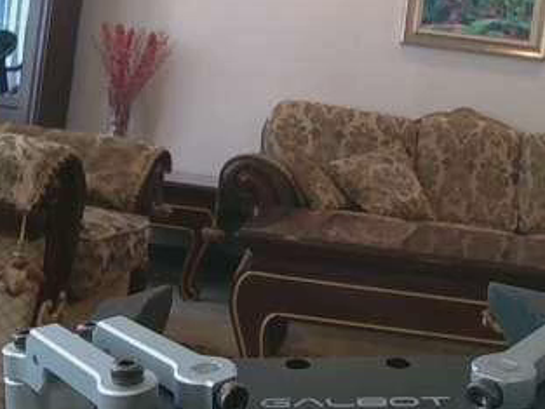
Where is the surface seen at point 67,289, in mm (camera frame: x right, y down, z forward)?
(-460, 189, 1577)

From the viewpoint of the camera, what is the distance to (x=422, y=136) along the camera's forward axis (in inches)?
128.16

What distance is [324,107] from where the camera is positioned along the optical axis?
3.282 m

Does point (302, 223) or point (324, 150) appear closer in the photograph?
point (302, 223)

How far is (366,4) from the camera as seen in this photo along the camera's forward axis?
345.9 centimetres

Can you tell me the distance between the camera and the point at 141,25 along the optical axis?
3541 millimetres

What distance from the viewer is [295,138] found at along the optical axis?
3.217 meters

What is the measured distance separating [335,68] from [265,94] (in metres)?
0.384

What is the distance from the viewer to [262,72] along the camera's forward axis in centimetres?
351.8

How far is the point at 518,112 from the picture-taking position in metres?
3.445

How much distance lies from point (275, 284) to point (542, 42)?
8.125 ft

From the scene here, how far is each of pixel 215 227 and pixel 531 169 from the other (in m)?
1.522

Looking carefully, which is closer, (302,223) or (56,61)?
(302,223)

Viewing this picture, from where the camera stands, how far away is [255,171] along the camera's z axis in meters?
2.706

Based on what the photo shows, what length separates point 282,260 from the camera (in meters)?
1.600

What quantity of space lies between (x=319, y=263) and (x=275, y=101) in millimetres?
2046

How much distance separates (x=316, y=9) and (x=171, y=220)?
1.452m

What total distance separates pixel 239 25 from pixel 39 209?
2.359 m

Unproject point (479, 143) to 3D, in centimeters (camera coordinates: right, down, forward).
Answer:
(98.4, -29.0, 321.5)

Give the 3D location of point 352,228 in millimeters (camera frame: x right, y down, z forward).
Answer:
(214, 63, 1841)
